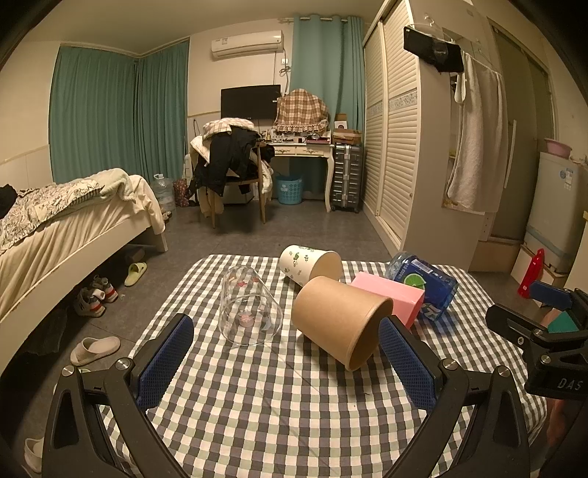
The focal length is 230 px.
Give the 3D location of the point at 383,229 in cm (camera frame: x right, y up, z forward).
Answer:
(78.3, 18.2, 169.6)

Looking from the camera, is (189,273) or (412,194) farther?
(412,194)

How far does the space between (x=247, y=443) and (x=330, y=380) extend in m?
0.110

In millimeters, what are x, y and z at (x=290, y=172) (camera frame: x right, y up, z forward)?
(54, 946, 2594)

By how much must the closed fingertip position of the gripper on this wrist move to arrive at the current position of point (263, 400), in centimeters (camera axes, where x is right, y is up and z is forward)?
(-2.2, -11.2, 5.9)

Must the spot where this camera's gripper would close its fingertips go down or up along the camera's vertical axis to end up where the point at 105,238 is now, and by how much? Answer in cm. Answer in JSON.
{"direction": "up", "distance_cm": 10.9}

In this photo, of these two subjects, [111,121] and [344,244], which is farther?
[111,121]

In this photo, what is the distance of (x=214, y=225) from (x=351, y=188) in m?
1.415

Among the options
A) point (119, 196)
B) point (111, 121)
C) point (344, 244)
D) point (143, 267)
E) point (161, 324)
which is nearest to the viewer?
point (161, 324)

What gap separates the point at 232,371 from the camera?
8.64 inches

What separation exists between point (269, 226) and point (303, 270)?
1.707 meters

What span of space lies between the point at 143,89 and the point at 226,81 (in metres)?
1.452

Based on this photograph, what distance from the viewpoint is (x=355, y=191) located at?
7.354 ft

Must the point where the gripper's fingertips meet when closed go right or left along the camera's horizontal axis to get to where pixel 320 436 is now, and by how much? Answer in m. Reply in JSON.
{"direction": "right", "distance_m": 0.031}

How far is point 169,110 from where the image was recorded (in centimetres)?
245.5

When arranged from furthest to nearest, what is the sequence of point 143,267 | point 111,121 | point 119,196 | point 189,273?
point 111,121 → point 143,267 → point 119,196 → point 189,273

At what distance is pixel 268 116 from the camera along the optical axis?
2317 millimetres

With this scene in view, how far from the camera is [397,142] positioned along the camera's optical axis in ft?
4.559

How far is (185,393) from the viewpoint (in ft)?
0.611

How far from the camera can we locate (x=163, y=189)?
7.637ft

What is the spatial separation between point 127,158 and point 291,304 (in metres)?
3.601

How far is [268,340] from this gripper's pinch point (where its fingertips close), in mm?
154

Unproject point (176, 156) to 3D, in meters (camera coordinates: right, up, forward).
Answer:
(-1.568, 1.364, 2.760)

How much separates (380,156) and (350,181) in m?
0.500

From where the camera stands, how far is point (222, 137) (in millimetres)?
1407

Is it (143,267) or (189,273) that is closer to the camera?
(189,273)

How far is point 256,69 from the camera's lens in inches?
81.77
